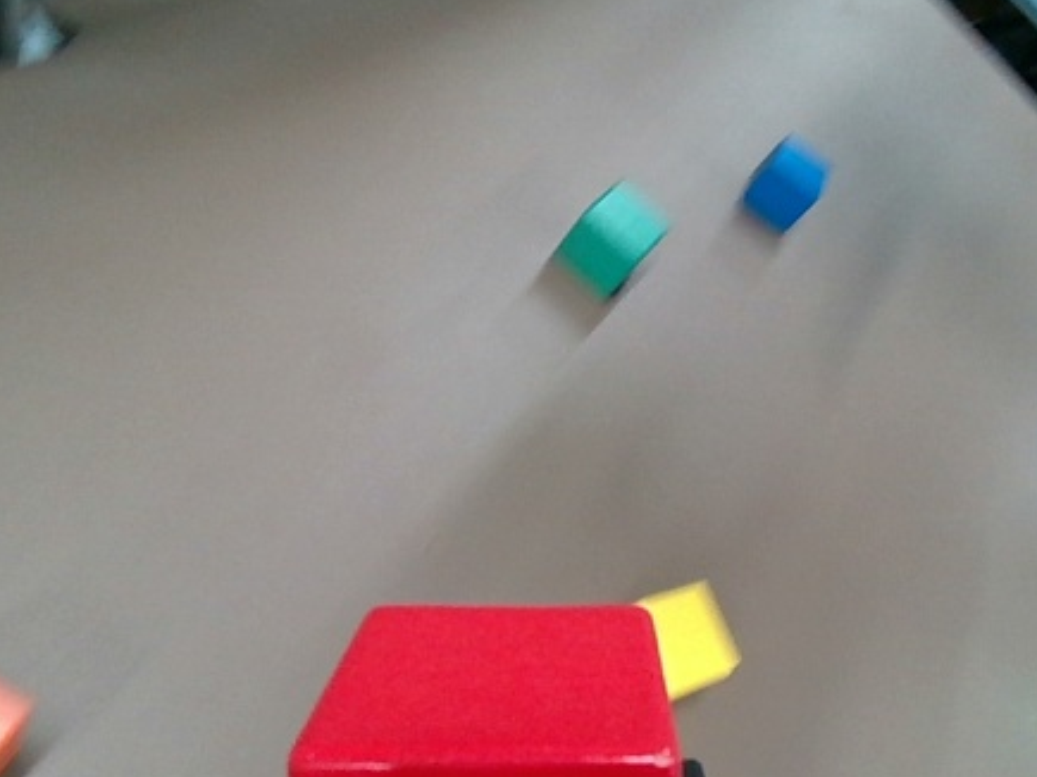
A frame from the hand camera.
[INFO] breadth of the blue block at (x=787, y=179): 7 cm
